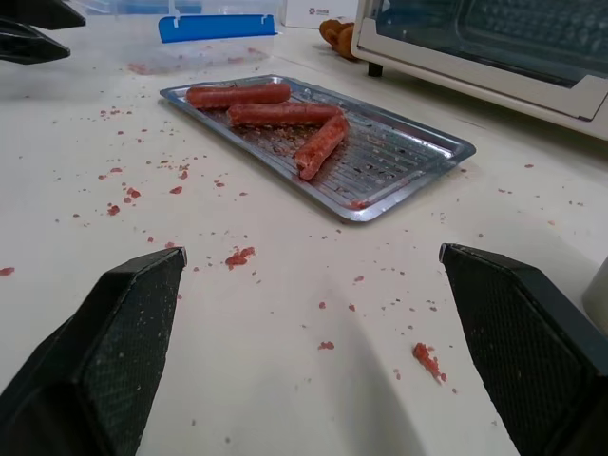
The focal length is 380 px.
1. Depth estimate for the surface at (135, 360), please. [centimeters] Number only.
7.1
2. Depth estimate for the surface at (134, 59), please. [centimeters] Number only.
43.7
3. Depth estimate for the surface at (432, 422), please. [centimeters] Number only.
11.6
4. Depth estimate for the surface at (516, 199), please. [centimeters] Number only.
23.8
